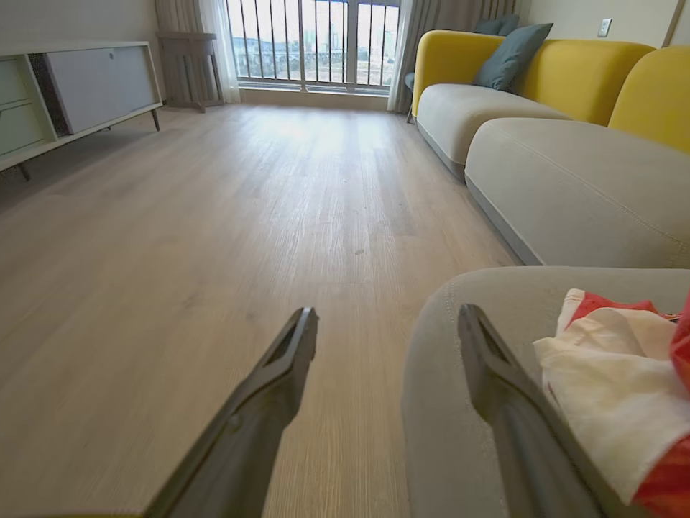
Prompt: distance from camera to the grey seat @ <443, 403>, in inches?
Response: 12.9 inches

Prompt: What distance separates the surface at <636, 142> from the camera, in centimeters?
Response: 96.0 centimeters

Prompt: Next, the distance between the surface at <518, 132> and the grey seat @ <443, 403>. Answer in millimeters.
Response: 1134 millimeters

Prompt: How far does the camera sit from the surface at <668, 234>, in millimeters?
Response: 531 millimeters

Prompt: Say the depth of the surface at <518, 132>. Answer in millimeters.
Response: 1162 millimeters

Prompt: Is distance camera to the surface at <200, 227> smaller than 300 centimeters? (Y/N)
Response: Y

